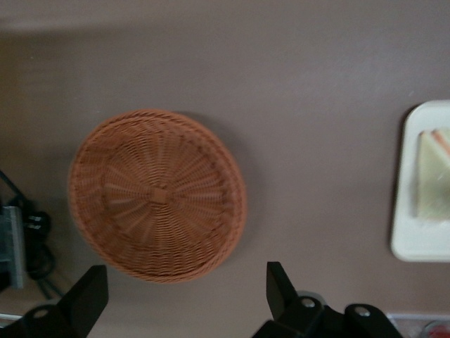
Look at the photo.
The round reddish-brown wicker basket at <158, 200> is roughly 29.2 centimetres across.
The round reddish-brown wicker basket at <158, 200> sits 48.2 centimetres from the camera.
